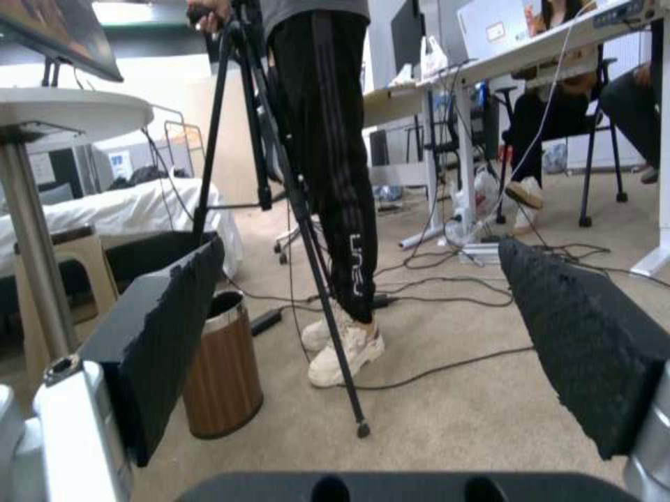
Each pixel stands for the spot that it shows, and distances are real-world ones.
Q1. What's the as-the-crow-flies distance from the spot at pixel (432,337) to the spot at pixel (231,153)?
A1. Around 409.2 centimetres.

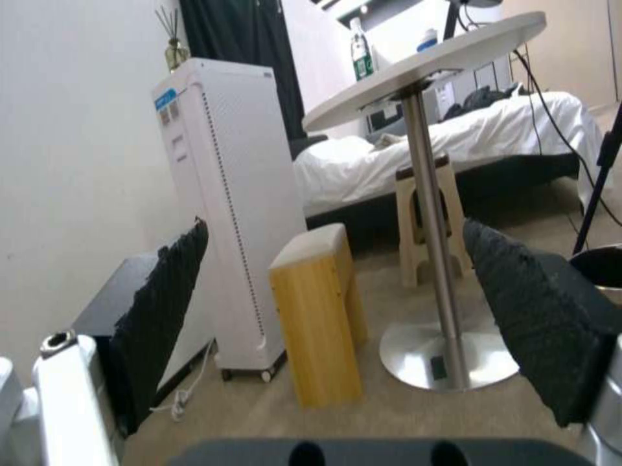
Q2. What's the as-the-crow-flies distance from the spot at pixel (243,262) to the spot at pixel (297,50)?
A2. Around 251.8 centimetres.

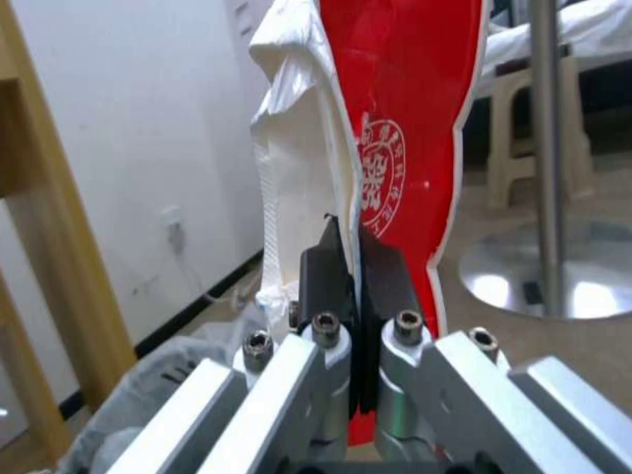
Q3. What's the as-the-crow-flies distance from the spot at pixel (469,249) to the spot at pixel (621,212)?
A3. Around 49.0 centimetres.

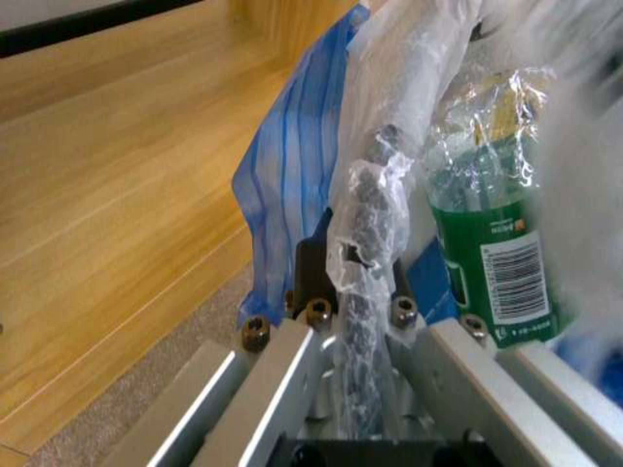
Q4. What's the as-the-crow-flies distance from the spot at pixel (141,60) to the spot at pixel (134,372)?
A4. Around 38.4 centimetres.

